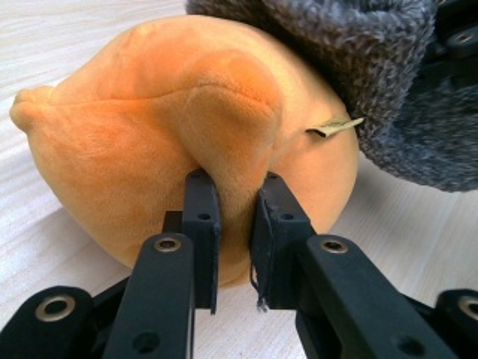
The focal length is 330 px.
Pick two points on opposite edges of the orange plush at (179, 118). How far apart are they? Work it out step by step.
Real size ≈ 8.3 cm
Edge pixels: (129, 29), (247, 238)
Size in the image = √((247 - 129)² + (238 - 29)²) = 240 px
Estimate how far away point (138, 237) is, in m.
0.110
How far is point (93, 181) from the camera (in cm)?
10.4
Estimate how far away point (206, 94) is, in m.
0.084
